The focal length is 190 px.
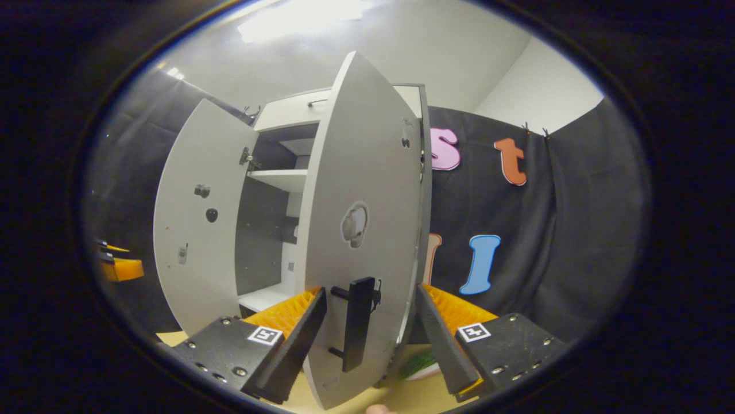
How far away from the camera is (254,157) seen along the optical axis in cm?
46.4

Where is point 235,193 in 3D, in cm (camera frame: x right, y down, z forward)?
(-36.8, -5.5, 41.0)

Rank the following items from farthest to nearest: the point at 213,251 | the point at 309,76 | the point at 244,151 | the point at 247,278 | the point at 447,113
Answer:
the point at 309,76, the point at 447,113, the point at 247,278, the point at 244,151, the point at 213,251

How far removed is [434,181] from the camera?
2.237 ft

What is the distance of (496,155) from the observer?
0.65 meters

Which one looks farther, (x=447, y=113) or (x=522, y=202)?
(x=447, y=113)

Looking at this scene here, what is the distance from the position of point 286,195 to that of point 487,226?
82.8cm

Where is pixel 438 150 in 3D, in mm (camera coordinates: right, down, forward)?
(290, -283, 683)

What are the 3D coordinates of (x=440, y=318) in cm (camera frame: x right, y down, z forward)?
(4.4, 7.4, 8.9)

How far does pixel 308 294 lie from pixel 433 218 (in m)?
0.62

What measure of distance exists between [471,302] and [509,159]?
75.6 centimetres

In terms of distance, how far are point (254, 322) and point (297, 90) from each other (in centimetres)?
214.5

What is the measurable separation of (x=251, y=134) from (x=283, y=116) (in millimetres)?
115

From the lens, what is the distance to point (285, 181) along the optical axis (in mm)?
521

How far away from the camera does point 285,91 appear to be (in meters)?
1.38

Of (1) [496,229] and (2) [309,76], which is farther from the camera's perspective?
(2) [309,76]

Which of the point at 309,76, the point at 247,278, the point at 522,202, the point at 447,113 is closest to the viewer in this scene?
the point at 247,278

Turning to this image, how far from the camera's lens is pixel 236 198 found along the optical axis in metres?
0.42

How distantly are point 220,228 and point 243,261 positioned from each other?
15.6 cm

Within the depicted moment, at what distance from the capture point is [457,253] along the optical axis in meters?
0.66

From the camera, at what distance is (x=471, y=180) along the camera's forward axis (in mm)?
660

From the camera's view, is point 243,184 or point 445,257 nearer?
point 243,184

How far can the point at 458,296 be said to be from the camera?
0.65 m
